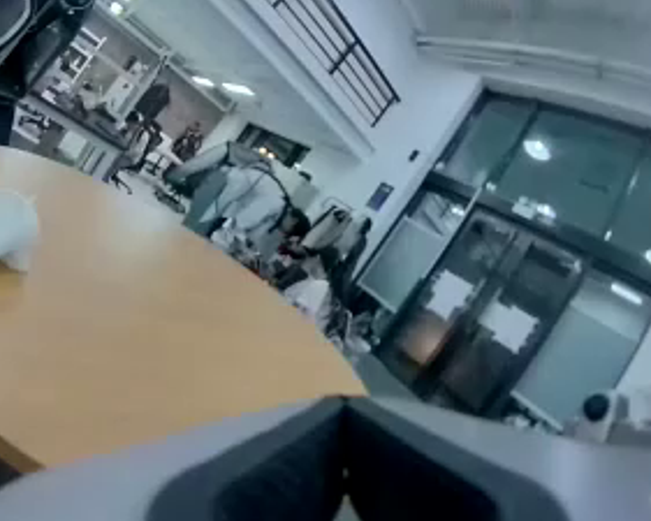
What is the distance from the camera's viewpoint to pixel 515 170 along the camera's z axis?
11.958 ft

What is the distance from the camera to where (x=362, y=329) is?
410.8cm

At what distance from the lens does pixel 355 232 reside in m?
3.97

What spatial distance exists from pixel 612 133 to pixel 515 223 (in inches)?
61.15

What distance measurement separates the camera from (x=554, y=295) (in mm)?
3078

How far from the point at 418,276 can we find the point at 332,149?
7.427 feet

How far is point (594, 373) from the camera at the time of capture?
8.833 feet

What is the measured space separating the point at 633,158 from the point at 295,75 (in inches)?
149.19

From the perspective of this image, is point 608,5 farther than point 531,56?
No

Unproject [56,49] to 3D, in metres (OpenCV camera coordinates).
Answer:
(-0.692, -0.527, 0.665)

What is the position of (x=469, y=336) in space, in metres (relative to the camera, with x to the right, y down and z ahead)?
(1.462, 0.797, 3.425)

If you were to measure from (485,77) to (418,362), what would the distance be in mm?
3553

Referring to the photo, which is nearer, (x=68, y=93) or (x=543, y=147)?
(x=68, y=93)

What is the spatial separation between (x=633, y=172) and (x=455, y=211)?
200.3cm

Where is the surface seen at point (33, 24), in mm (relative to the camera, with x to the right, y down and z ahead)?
(-635, -498, 519)

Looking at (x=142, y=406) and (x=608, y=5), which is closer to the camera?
(x=142, y=406)

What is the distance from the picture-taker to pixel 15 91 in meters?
0.63

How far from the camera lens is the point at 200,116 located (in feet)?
16.73

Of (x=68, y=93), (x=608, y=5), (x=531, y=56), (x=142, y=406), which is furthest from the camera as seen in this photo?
(x=531, y=56)

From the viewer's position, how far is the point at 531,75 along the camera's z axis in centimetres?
340.7

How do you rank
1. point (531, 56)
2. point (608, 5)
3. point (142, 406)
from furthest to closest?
point (531, 56), point (608, 5), point (142, 406)

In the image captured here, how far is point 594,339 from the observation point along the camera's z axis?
2.78 m

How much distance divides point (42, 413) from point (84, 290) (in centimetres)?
21.4
